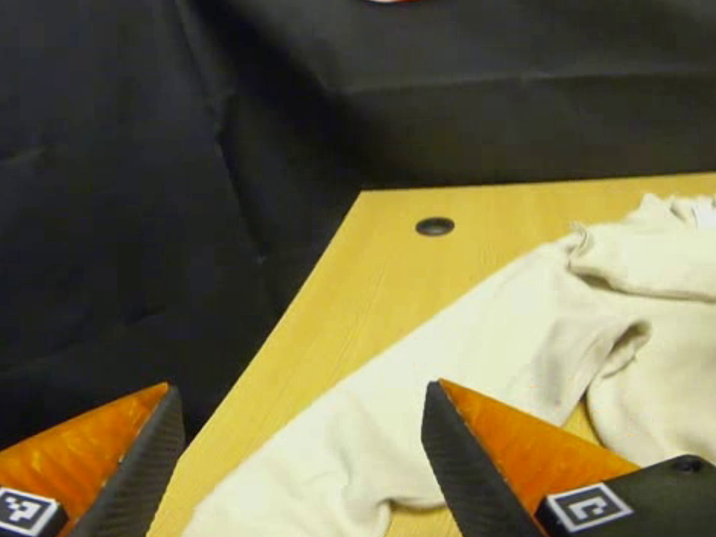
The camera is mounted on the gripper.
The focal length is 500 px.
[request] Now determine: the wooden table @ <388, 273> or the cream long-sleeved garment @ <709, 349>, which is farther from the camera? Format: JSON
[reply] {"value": "wooden table"}
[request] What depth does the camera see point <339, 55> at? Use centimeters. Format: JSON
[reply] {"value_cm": 66.8}
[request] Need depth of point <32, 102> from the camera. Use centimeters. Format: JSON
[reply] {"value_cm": 51.6}
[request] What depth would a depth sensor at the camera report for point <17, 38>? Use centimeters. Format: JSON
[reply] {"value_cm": 46.4}
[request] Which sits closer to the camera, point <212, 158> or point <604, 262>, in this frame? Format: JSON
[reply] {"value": "point <604, 262>"}
